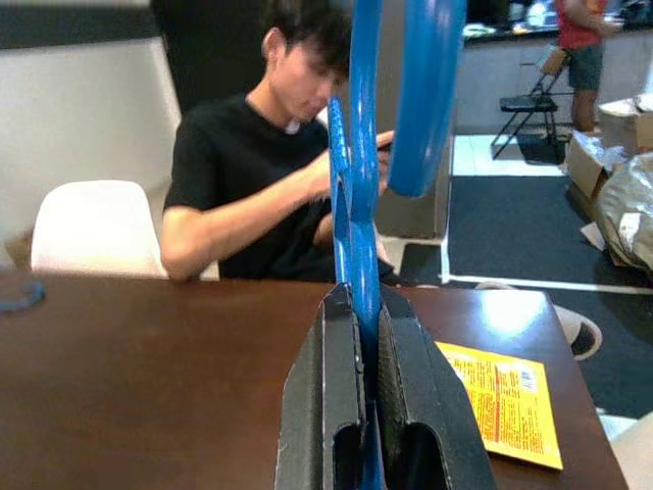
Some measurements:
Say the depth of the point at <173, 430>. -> 0.382 m
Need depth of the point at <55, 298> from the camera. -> 0.616 m
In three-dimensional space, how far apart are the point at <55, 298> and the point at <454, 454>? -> 0.703 m
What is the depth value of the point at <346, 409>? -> 0.067 m
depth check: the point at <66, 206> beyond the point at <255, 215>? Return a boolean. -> true
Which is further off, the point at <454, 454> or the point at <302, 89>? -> the point at <302, 89>
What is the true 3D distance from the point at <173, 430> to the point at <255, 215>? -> 0.336 m
